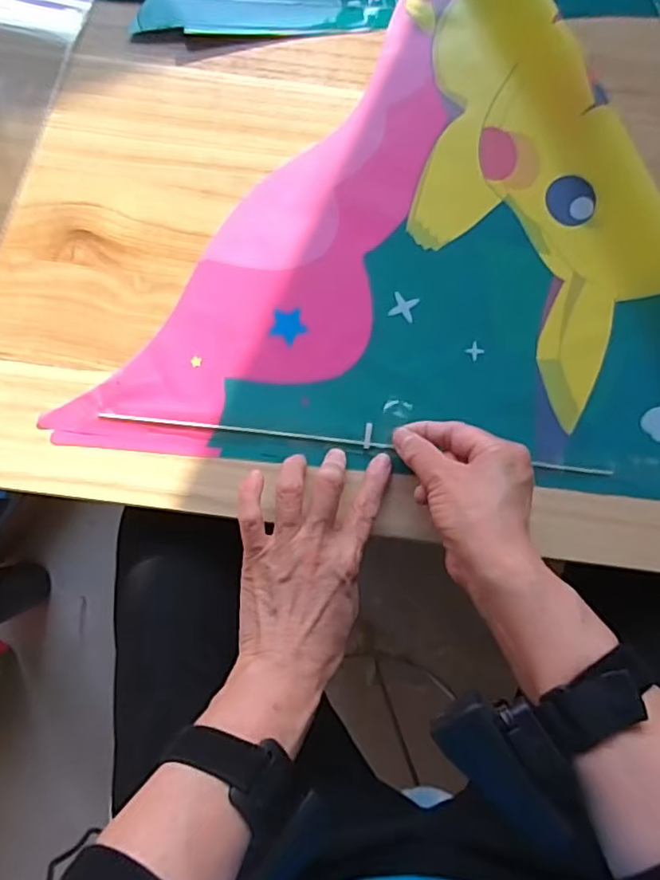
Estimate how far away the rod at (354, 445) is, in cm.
42.7
